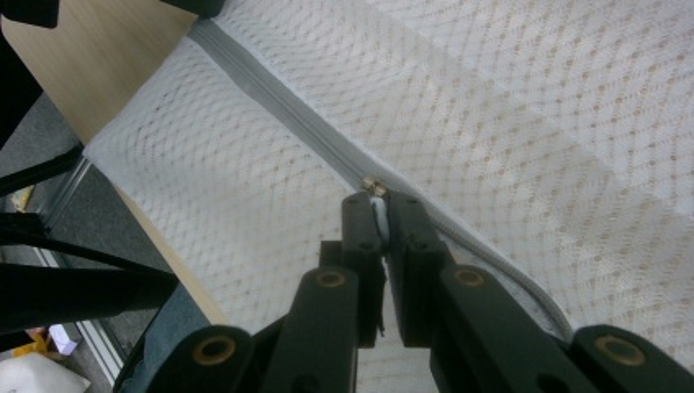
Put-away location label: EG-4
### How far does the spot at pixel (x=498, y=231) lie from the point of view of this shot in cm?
13.5

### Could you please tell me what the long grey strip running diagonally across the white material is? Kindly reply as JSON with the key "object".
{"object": "zipper"}

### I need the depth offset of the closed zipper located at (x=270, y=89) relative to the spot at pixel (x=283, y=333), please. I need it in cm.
12.0

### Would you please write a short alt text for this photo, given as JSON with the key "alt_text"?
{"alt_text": "Black gripper jaws at the zipper of a white mesh bag on a wooden table"}

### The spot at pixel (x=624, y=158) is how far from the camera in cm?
12.3

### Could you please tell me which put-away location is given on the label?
Location EG-4.

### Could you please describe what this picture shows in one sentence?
A black two-fingered gripper is at the pull of a grey zipper on a white mesh bag, which lies on a light wooden surface with a grey floor visible to the left.

